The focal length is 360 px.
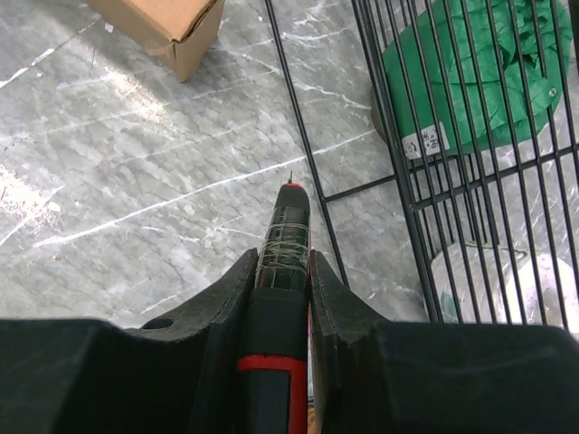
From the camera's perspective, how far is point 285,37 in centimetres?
31.5

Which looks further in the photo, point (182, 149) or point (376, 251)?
point (376, 251)

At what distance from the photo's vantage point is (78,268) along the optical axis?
27.4cm

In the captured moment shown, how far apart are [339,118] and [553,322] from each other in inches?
9.96

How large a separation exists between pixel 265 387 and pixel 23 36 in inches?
11.91

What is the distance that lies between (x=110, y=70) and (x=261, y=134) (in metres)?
0.13

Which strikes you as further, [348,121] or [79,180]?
[348,121]

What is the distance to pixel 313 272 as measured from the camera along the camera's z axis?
0.12 metres

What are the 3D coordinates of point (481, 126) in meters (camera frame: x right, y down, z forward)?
(0.119, -0.057, 0.227)

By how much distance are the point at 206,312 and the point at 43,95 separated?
10.46 inches

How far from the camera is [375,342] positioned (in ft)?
0.12

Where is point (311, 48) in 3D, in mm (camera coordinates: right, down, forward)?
(14, -152, 324)

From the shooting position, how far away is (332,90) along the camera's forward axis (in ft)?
1.09

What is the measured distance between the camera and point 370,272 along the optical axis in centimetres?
36.0

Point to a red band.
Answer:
[271, 363]

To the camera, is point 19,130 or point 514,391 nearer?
point 514,391

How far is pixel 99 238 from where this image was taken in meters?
0.28

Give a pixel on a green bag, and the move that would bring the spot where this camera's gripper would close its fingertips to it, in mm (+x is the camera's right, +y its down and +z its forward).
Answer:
(471, 81), offset (118, -104, 78)

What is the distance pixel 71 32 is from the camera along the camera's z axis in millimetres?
262
